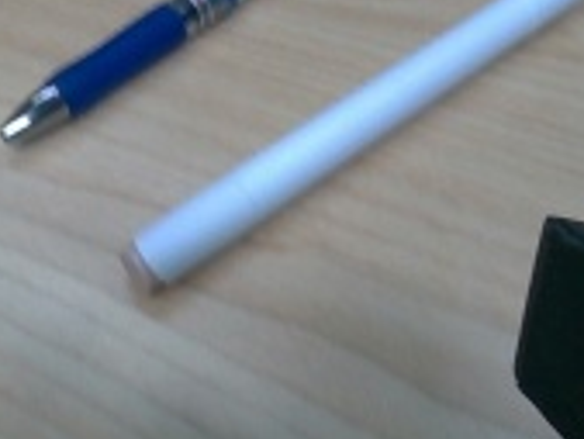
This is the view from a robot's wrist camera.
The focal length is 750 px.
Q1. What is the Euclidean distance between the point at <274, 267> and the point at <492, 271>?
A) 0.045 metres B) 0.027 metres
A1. A)

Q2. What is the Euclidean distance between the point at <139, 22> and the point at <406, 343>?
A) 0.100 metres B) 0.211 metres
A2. A)

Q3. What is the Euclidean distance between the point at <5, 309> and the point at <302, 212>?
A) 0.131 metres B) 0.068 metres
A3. B)

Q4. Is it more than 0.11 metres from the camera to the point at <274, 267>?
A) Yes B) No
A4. A)

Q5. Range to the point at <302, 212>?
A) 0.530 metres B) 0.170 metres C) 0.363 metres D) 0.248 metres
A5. B)

